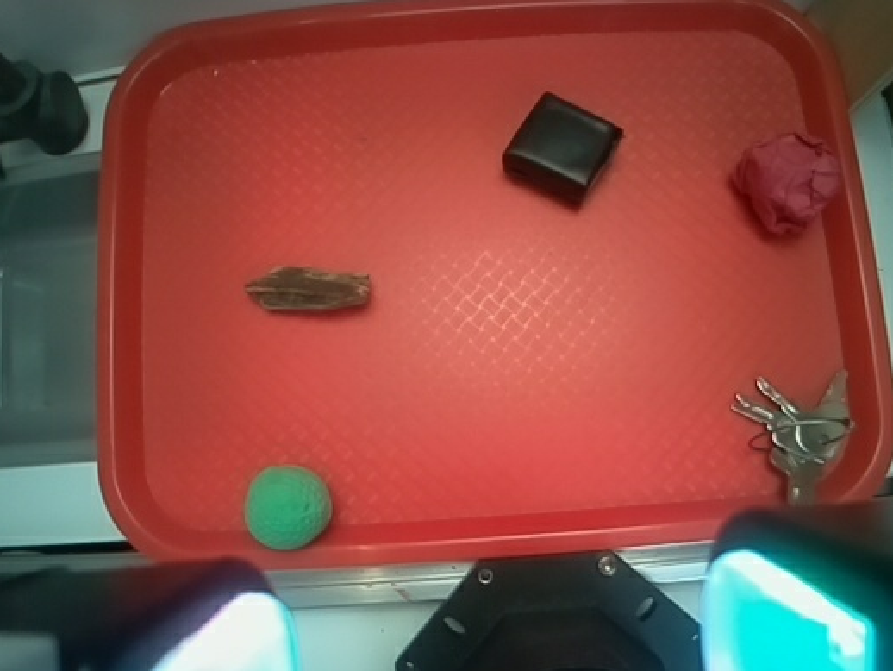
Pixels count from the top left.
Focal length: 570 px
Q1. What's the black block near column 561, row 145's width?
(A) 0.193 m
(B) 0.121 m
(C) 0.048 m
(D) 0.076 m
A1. C

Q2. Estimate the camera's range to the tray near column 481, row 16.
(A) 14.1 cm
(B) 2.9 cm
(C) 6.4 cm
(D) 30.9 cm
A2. D

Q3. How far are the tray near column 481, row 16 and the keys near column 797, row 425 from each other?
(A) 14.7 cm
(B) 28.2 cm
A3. B

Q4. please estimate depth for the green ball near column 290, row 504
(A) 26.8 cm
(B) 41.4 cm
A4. A

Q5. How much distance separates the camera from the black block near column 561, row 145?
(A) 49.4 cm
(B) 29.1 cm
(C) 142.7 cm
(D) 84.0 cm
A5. B

